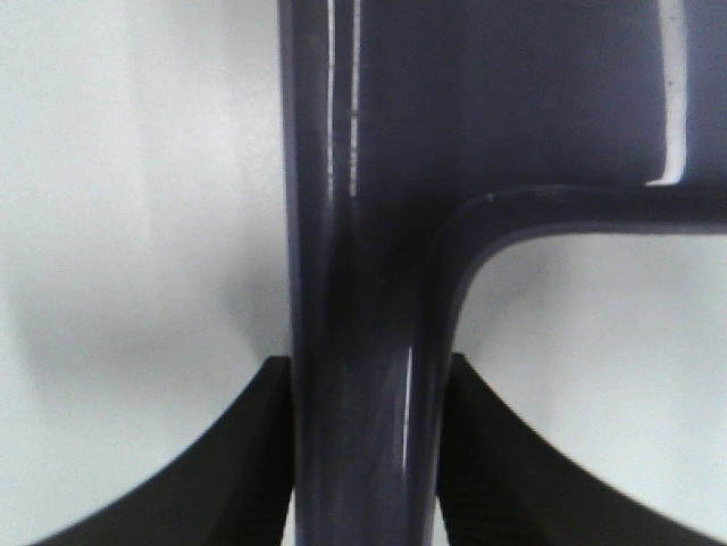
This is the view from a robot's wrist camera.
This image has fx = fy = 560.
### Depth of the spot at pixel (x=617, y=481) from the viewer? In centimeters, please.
13.8 centimetres, roughly.

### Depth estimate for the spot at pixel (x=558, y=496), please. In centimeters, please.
It's 6.9 centimetres away.

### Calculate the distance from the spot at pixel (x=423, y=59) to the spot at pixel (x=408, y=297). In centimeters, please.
Best guess: 4.9 centimetres.

